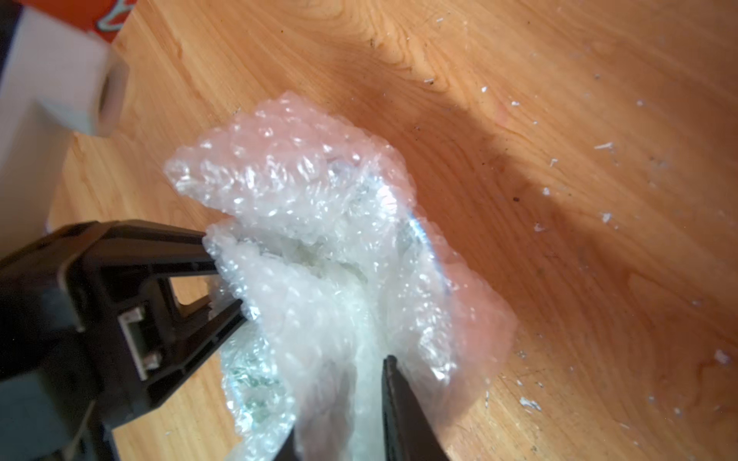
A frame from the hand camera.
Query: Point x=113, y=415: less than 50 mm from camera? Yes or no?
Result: no
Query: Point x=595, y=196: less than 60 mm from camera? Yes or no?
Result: no
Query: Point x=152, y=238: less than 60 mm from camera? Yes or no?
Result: no
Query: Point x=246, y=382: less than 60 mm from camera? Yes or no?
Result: no
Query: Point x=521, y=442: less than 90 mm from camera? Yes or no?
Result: no
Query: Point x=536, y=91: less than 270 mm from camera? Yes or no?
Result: yes
